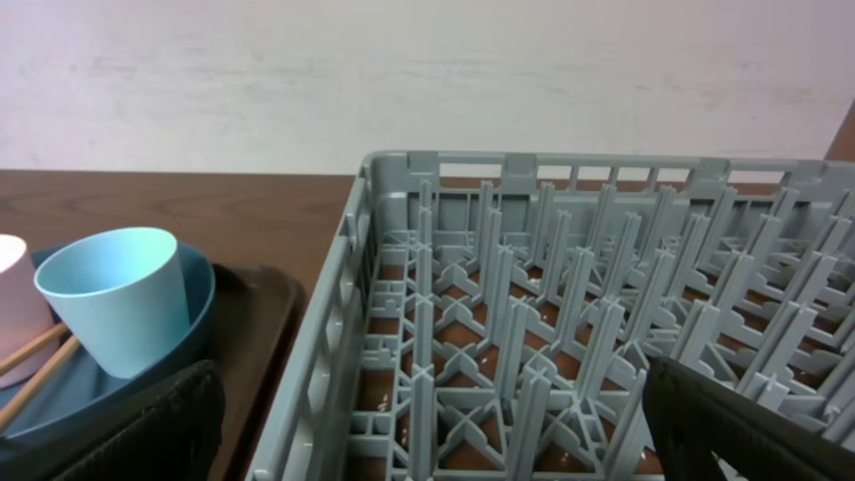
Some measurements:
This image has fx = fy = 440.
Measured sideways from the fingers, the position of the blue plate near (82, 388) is 0.229 meters to the left.
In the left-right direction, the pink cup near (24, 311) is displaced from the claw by 0.256 meters to the left.
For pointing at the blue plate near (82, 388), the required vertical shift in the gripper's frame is down.
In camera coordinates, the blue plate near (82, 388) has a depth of 0.287 meters.
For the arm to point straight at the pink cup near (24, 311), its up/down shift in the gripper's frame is 0.086 meters down.
